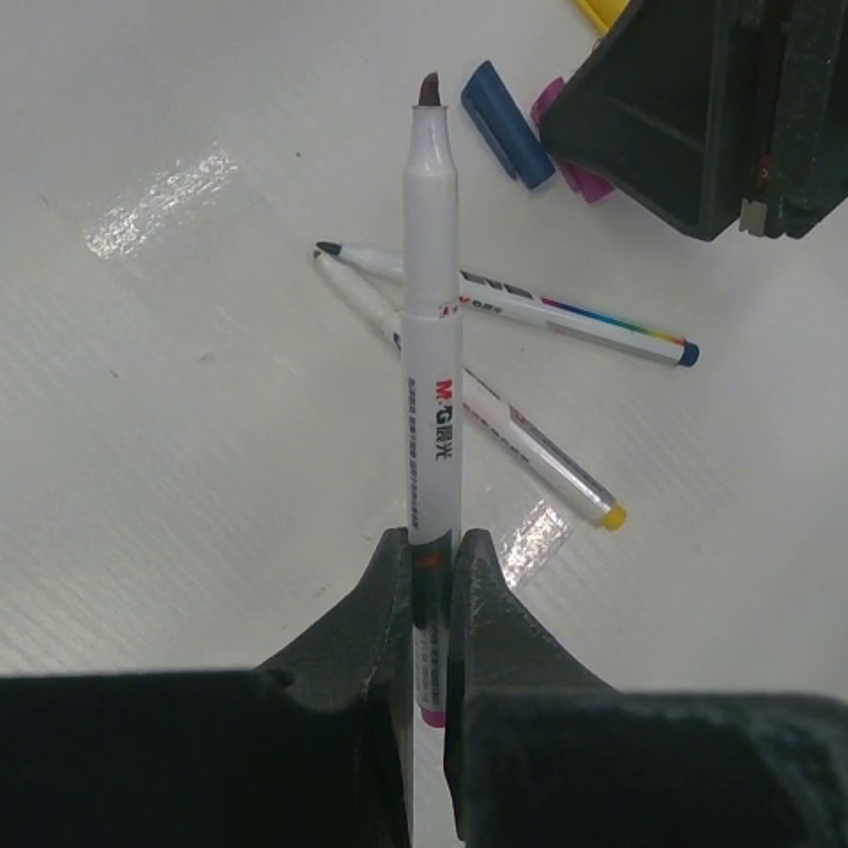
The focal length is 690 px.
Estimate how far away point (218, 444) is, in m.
0.193
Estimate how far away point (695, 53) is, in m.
0.168
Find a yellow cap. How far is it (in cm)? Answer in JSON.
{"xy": [615, 516], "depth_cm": 23.0}
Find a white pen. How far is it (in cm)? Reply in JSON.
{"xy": [490, 295], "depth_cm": 21.8}
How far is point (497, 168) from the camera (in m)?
0.229
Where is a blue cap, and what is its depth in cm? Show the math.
Location: (484, 96)
Edges: (472, 75), (538, 184)
Apparent size = √((538 - 472)² + (184 - 75)²) = 127 px
Real size ≈ 4.0 cm
Depth = focal length × real size / apparent size = 690 × 4.0 / 127 = 21.7 cm
